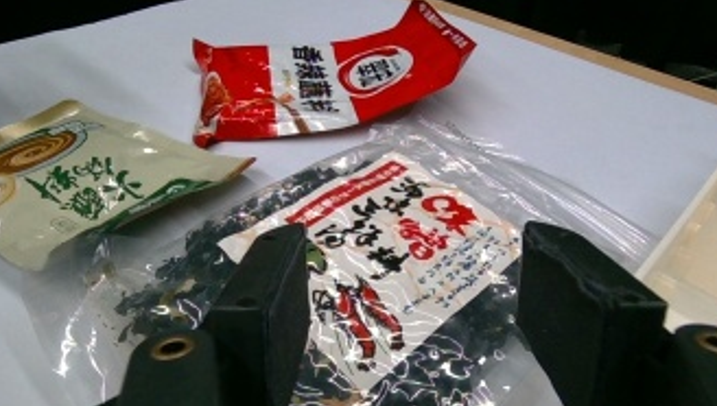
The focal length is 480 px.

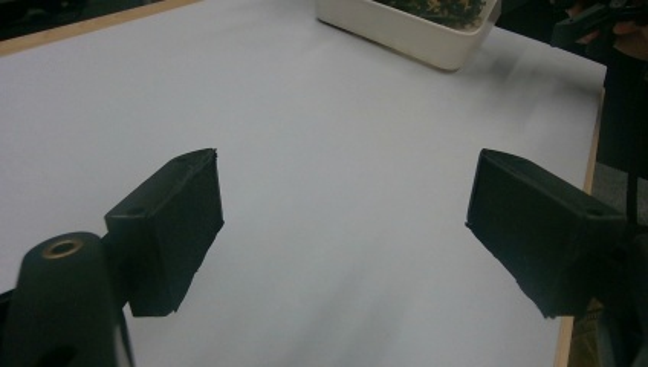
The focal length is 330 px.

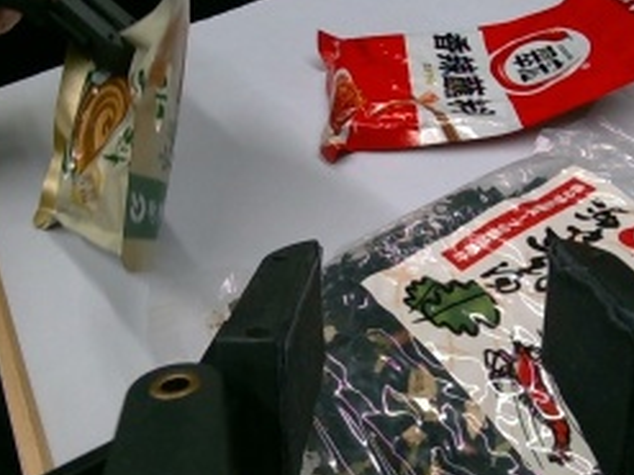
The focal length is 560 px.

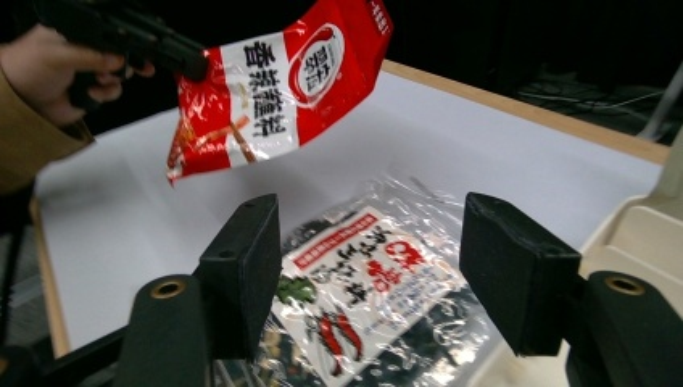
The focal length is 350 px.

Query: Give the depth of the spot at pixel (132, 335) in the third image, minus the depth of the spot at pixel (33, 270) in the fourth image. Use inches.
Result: -39.5 in
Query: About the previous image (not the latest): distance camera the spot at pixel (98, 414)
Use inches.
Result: 9.0 in
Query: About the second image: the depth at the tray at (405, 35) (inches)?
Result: 15.6 in
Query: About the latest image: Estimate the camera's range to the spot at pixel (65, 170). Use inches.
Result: 17.5 in
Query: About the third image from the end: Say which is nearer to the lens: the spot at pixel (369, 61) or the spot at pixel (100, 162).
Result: The spot at pixel (100, 162)
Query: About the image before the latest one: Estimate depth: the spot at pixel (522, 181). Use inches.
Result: 9.7 in
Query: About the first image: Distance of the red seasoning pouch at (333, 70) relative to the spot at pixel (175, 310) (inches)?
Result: 10.5 in
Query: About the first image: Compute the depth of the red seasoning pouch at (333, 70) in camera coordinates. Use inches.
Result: 16.1 in
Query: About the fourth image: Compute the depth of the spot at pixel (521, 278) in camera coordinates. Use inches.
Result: 2.8 in
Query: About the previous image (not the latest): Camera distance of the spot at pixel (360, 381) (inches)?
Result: 7.2 in
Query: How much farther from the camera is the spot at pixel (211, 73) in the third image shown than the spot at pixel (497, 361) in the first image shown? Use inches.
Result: 9.8 in
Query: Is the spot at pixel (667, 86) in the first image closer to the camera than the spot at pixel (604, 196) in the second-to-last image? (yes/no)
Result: No
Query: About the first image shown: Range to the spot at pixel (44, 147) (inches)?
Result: 12.3 in
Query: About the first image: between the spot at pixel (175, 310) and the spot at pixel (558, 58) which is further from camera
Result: The spot at pixel (558, 58)
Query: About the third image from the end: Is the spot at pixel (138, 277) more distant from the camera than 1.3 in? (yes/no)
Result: Yes
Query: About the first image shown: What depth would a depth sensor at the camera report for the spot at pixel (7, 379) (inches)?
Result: 8.0 in
